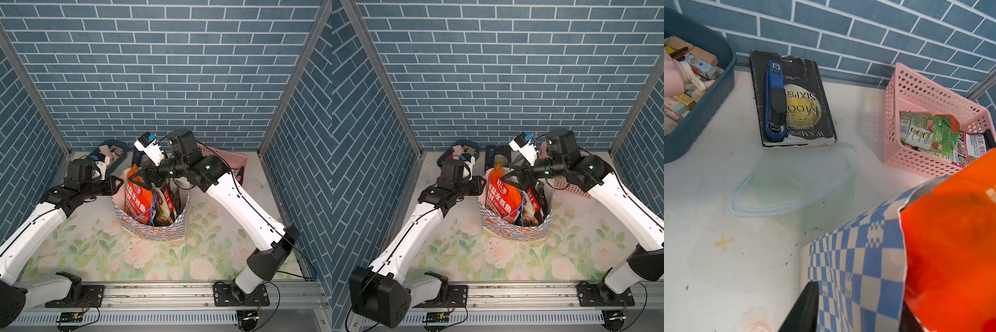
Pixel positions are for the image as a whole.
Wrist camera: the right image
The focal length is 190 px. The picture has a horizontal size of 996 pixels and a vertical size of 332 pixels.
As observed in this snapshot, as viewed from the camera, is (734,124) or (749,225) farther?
(734,124)

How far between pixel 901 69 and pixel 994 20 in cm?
26.5

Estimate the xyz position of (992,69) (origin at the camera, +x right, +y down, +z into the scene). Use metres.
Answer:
(0.567, -0.314, 0.604)

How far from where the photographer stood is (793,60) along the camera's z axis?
447 millimetres

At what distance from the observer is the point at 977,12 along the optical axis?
0.43 meters

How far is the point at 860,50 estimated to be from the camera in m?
0.47

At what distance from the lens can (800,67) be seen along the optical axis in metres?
0.45

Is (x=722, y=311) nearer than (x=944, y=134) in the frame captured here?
Yes

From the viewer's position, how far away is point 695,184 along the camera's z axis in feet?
1.03

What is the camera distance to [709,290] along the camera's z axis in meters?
0.26

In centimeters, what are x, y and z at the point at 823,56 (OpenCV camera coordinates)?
(-1.3, -24.4, 46.5)

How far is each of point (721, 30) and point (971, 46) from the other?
627mm

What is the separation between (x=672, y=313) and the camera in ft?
0.81

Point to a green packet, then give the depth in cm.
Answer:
(931, 132), 45.5 cm

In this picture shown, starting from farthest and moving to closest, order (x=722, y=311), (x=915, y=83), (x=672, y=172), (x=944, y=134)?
1. (x=915, y=83)
2. (x=944, y=134)
3. (x=672, y=172)
4. (x=722, y=311)

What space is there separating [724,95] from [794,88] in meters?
0.13

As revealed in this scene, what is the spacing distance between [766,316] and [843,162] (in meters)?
0.28

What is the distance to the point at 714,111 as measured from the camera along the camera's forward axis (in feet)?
1.17
